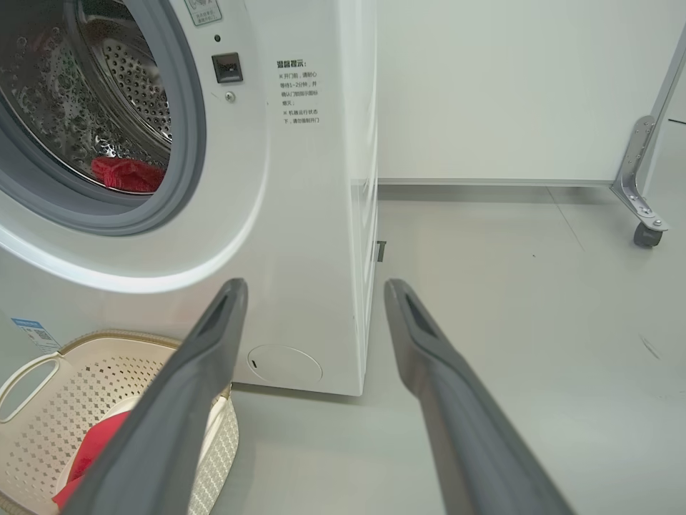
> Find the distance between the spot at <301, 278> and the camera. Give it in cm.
35.9cm.
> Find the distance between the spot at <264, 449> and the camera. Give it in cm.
45.6cm.
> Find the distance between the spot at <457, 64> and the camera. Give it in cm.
72.1cm.
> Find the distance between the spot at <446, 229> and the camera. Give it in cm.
84.3cm.
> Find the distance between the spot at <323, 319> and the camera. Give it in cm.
39.5cm.
